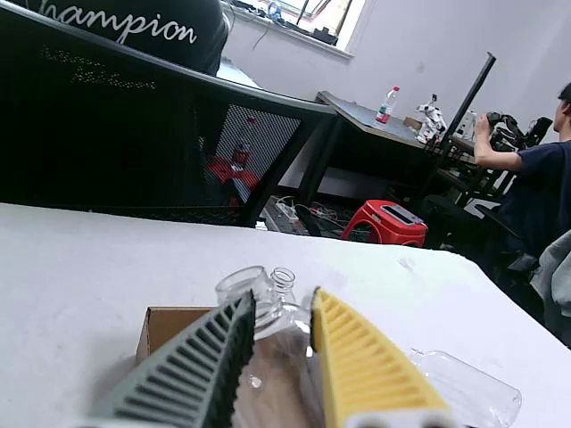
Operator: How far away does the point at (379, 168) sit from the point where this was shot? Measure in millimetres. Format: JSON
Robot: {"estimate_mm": 2698}
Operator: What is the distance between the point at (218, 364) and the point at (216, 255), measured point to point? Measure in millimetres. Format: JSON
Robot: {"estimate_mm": 449}
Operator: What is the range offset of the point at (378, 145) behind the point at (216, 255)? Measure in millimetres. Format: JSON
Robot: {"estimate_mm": 2059}
